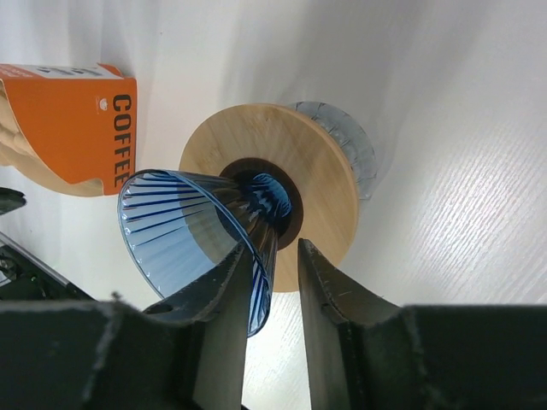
So which is further, the surface at [55, 212] or the surface at [479, 294]?
Answer: the surface at [55, 212]
Estimate how far from the lens the surface at [458, 96] is. Measure in mm.
Answer: 233 mm
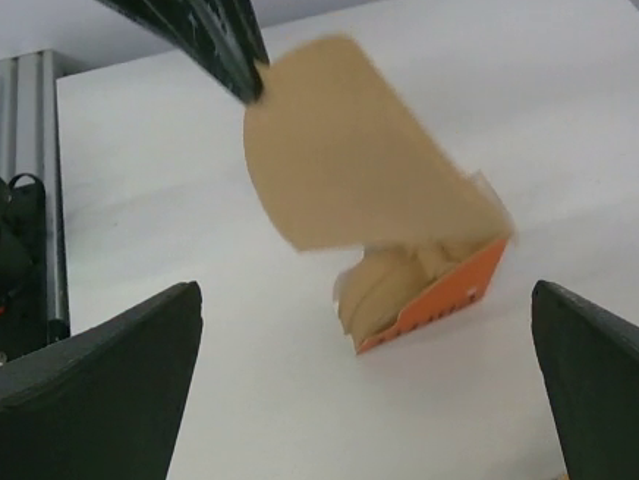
So which is further, the surface at [52, 231] or the surface at [525, 417]?
Answer: the surface at [52, 231]
Estimate how far from the lens the surface at [57, 171] is. Measure in mm.
Answer: 631 mm
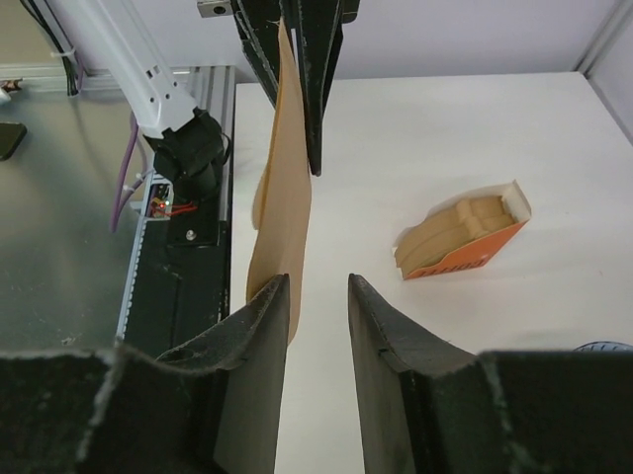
So which is further, the surface at [473, 260] or the surface at [344, 34]?
Answer: the surface at [344, 34]
Estimate how far from the lens the surface at [260, 157] is. Measure in mm.
Answer: 644 mm
